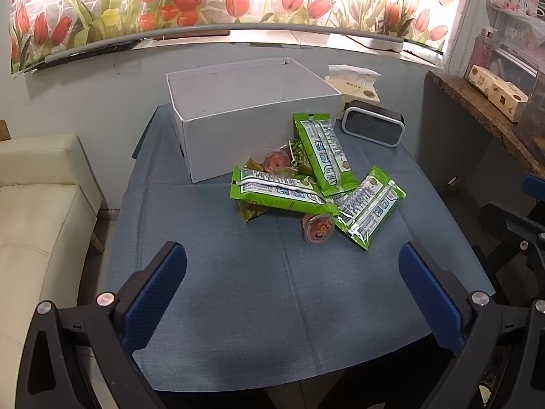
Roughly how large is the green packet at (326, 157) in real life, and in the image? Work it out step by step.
Real size ≈ 14.9 cm
Opposite edges: (307, 113), (342, 192)
Size in the image = sqrt((342 - 307)^2 + (192 - 113)^2) = 86 px
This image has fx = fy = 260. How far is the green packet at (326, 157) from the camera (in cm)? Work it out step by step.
Distance = focal length * real size / size in the image = 260 * 14.9 / 86 = 45.0 cm
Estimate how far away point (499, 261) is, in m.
0.729
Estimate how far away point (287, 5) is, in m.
0.578
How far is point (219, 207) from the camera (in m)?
0.379
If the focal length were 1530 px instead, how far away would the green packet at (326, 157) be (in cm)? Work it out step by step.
Distance = focal length * real size / size in the image = 1530 * 14.9 / 86 = 265.1 cm
